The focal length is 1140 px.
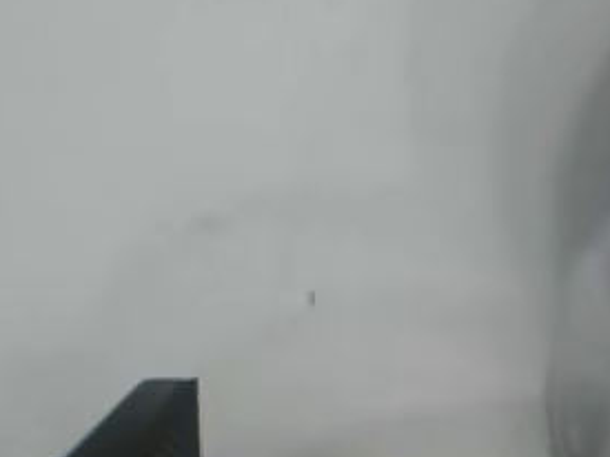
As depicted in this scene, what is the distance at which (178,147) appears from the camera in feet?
0.715

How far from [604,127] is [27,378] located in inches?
4.52

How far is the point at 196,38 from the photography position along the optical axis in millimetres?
235

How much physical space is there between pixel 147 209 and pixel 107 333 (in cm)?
2.6

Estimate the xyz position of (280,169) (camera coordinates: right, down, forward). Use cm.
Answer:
(-0.5, -1.1, 21.4)

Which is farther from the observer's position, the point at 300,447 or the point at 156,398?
the point at 300,447

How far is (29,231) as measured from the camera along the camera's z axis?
208 mm

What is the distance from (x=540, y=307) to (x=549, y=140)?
0.039 metres

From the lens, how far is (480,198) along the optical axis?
8.23 inches

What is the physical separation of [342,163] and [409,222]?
0.019 m

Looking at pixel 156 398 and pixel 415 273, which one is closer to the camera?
pixel 156 398

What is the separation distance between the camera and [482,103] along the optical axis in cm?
22.3

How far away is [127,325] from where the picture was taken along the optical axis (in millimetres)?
195

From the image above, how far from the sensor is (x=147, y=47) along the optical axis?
9.22 inches

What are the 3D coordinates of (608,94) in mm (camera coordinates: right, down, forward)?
(60, -27, 224)

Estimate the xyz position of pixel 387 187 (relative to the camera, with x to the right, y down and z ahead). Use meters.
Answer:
(0.015, -0.008, 0.211)

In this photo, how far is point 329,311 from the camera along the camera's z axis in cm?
19.4

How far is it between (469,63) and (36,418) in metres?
0.107

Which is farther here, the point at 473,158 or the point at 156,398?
the point at 473,158

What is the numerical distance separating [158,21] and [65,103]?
2.8cm

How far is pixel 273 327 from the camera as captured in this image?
193 mm
